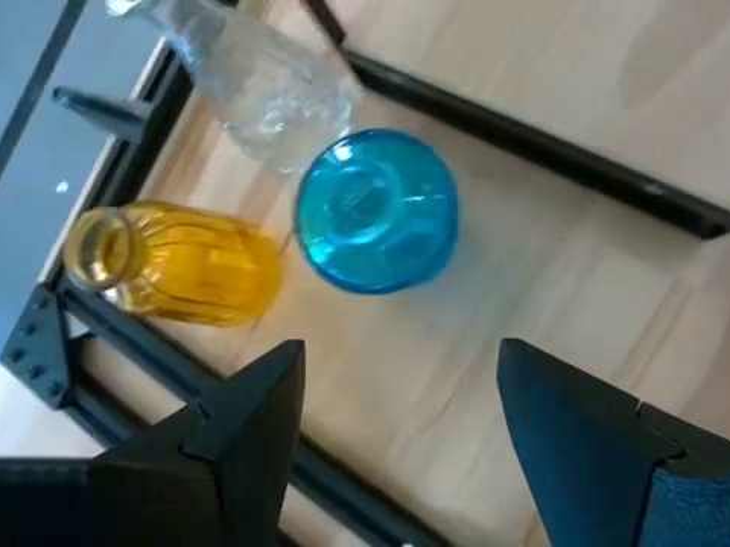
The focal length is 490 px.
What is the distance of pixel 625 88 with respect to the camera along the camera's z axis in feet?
0.683

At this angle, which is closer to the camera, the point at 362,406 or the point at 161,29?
the point at 161,29

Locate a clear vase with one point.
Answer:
[253,84]

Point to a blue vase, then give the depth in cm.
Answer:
(376,208), 18.7 cm

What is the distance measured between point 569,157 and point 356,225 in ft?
0.344

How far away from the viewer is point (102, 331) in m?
0.309

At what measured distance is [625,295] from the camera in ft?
0.792

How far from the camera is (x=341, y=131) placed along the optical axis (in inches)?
11.09

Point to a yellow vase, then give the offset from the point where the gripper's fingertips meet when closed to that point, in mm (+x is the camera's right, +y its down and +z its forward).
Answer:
(178, 268), offset (-93, -22, 111)

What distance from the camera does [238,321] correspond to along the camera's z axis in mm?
280

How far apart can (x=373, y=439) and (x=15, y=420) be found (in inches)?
10.03

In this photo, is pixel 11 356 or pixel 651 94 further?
pixel 11 356

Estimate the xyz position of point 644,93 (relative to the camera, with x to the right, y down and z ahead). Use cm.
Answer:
(11.7, -7.6, 20.6)

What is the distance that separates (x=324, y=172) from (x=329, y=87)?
0.090 meters

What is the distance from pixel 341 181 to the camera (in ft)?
0.632

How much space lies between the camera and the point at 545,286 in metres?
0.253

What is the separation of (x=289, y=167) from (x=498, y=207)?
0.396ft

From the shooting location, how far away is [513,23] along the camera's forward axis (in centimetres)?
22.5

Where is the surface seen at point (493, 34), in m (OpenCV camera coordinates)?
(0.059, -0.111, 0.227)

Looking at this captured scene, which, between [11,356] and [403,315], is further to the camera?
[11,356]
